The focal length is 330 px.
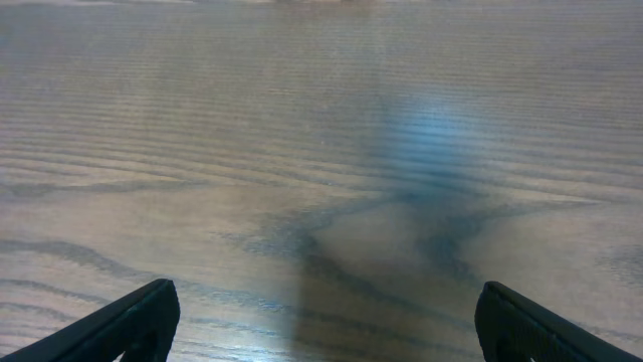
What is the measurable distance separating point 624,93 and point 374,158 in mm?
180

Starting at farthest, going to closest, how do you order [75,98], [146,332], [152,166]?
[75,98] → [152,166] → [146,332]

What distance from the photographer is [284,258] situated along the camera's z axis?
0.646ft

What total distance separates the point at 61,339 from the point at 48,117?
27.6 centimetres

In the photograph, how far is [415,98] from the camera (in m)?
0.236

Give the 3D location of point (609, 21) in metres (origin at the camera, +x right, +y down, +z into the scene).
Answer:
(0.221, -0.124, 0.250)

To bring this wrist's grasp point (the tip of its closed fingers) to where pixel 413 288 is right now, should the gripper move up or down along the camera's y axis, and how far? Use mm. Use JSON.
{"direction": "down", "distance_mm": 26}

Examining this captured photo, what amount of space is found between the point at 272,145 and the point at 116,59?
172mm

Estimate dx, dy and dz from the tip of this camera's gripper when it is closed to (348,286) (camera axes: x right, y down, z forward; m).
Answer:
(0.015, 0.026, 0.092)

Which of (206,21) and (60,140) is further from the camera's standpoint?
(206,21)

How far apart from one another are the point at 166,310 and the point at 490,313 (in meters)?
0.089

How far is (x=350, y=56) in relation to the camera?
0.847ft

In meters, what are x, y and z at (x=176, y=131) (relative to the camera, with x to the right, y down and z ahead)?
(-0.110, -0.038, 0.243)

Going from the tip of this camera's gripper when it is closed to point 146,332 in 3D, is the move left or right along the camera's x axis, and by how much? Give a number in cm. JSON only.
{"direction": "left", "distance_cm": 4.4}

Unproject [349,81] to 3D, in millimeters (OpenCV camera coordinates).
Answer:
(19, -76, 248)

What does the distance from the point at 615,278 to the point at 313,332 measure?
0.168m

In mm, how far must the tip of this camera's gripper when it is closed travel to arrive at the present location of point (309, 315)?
97

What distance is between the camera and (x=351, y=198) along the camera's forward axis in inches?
8.23

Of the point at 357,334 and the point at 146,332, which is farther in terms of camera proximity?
the point at 357,334

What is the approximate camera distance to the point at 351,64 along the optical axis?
255mm

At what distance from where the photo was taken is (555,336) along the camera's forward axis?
62mm

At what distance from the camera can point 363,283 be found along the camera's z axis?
7.37 inches

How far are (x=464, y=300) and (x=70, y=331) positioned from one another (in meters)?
0.176

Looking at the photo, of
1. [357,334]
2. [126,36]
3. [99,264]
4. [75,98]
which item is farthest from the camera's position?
[126,36]

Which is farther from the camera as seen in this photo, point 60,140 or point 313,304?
point 60,140

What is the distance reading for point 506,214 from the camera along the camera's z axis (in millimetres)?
196

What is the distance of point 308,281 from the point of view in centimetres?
19.0
